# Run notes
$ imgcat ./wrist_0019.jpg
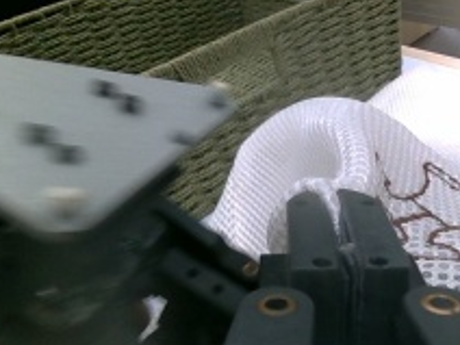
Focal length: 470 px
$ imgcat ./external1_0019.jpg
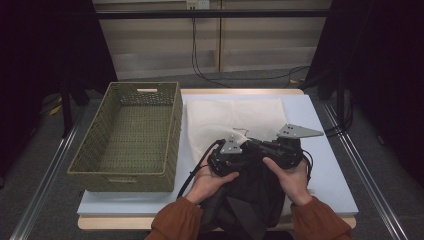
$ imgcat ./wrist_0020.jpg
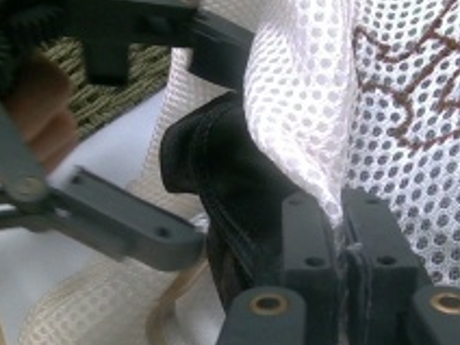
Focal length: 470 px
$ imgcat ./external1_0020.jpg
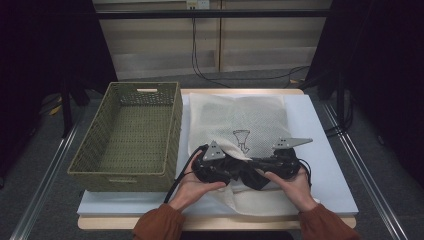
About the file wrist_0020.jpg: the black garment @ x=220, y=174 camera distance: 5.5 in
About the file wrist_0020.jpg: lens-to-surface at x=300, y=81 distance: 5.1 in
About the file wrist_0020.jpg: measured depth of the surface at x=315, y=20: 5.3 in
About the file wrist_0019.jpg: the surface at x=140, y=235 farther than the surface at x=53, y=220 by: 2.5 in
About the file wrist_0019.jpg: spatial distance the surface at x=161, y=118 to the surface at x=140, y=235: 2.0 in
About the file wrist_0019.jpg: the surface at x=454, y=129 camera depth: 14.9 in
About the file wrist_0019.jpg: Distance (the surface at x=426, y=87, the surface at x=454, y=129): 3.0 in
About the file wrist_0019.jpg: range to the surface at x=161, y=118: 4.6 in
